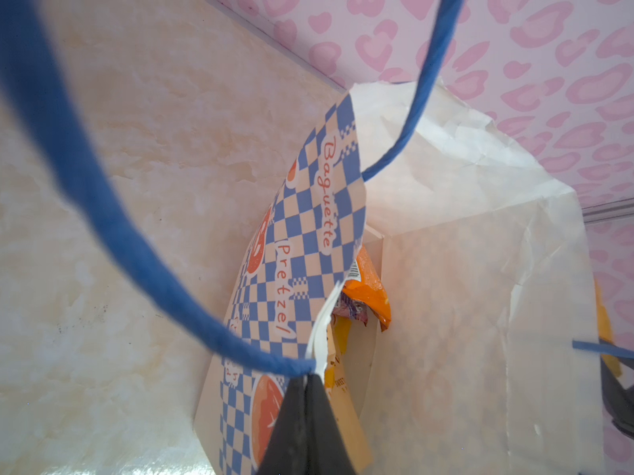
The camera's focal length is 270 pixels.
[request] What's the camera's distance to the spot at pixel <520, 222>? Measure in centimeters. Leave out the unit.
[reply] 22.3
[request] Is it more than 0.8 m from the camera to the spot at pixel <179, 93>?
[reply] No.
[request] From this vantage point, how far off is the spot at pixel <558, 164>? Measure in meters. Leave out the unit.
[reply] 0.622
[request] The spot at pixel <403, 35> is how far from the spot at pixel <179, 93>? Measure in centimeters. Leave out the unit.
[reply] 35.3
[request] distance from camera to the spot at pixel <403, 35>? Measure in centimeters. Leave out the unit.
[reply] 42.8
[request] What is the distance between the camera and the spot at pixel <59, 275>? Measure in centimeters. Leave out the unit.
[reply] 25.2
